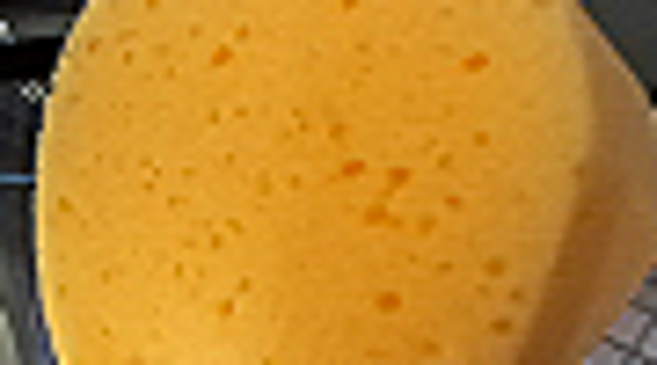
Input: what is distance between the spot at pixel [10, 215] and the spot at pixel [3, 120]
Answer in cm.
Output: About 17.8 cm
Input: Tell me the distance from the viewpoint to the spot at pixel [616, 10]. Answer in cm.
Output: About 40.1 cm
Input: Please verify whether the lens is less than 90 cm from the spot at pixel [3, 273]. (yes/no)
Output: Yes
